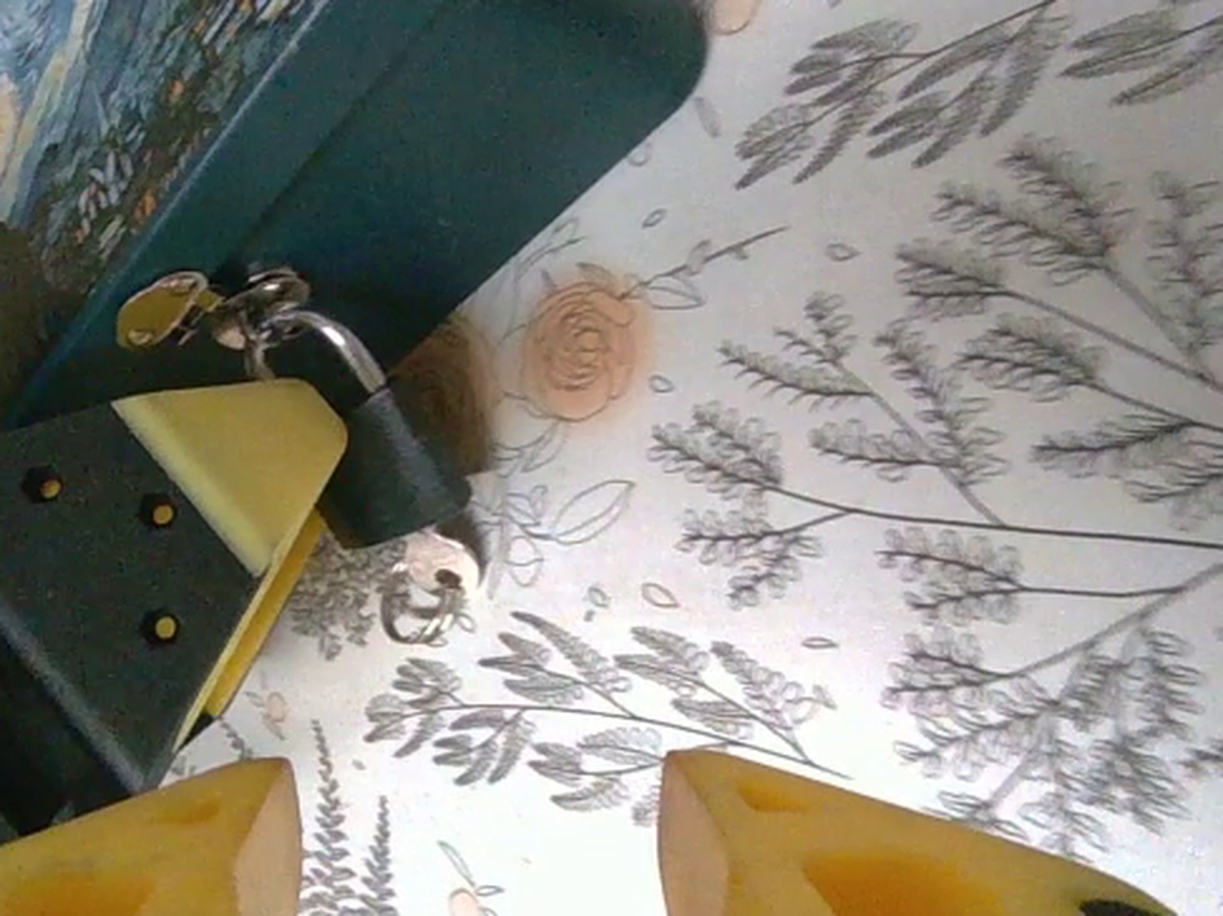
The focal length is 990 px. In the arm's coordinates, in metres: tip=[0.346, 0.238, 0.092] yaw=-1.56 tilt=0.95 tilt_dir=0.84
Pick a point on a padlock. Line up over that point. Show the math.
Padlock: pixel (393, 469)
Where the gripper would land: (848, 713)
Offset right in the picture ~ -0.072 m
Offset up in the picture ~ 0.042 m
Picture right, in the arm's axes = (cos(yaw), sin(yaw)) = (cos(-1.56), sin(-1.56)) = (0.011, -1.000)
Picture up, in the arm's axes = (-sin(yaw), cos(yaw)) = (1.000, 0.011)
Move = offset right * picture right + offset up * picture up = -0.072 * (0.011, -1.000) + 0.042 * (1.000, 0.011) = (0.041, 0.072) m
Target = tip + move = (0.346, 0.238) + (0.041, 0.072) = (0.387, 0.310) m
Distance to move = sqrt(0.041**2 + 0.072**2) = 0.083 m
Already lined up (within 0.02 m)? 0.083 >= 0.02, so no
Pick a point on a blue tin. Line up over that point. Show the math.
Blue tin: pixel (237, 106)
Where the gripper would land: (848, 713)
Offset right in the picture ~ -0.044 m
Offset up in the picture ~ 0.086 m
Picture right, in the arm's axes = (cos(yaw), sin(yaw)) = (cos(-1.56), sin(-1.56)) = (0.011, -1.000)
Picture up, in the arm's axes = (-sin(yaw), cos(yaw)) = (1.000, 0.011)
Move = offset right * picture right + offset up * picture up = -0.044 * (0.011, -1.000) + 0.086 * (1.000, 0.011) = (0.086, 0.045) m
Target = tip + move = (0.346, 0.238) + (0.086, 0.045) = (0.432, 0.283) m
Distance to move = sqrt(0.086**2 + 0.045**2) = 0.097 m
Already lined up (within 0.02 m)? 0.097 >= 0.02, so no
